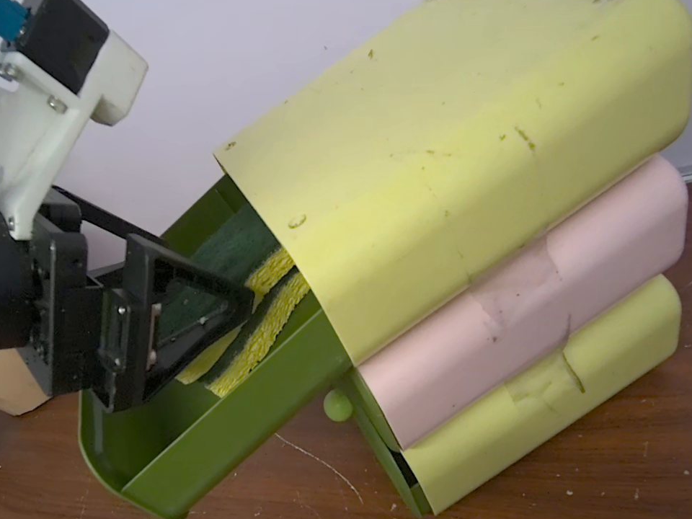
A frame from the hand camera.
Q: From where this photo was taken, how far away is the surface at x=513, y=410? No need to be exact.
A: That's 12 in.
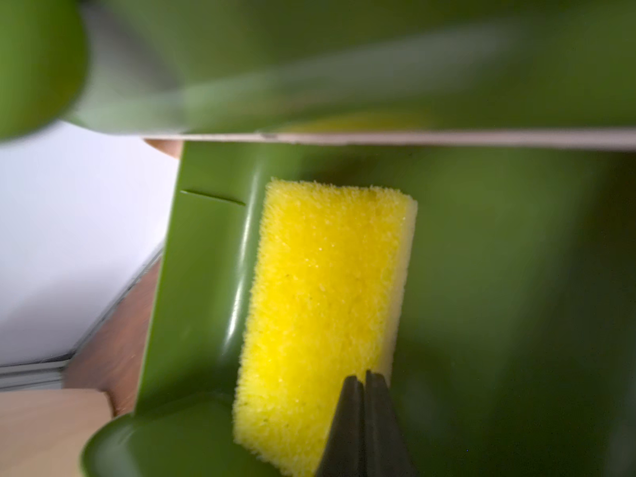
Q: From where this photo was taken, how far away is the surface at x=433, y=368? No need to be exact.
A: That's 4 in.
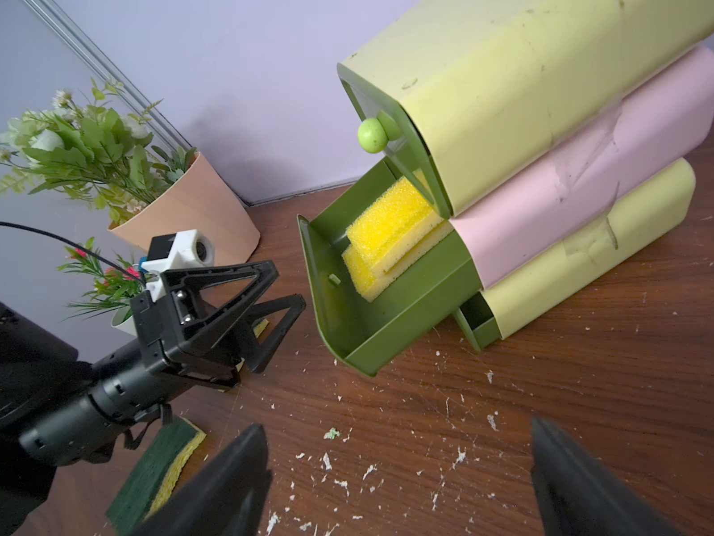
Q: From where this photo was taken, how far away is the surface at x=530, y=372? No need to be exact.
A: That's 10 in.
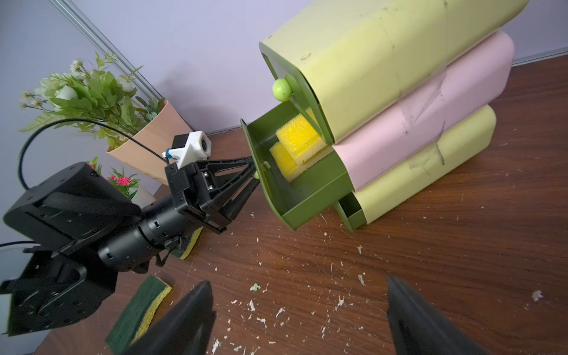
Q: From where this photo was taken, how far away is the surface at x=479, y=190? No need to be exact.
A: That's 10 in.
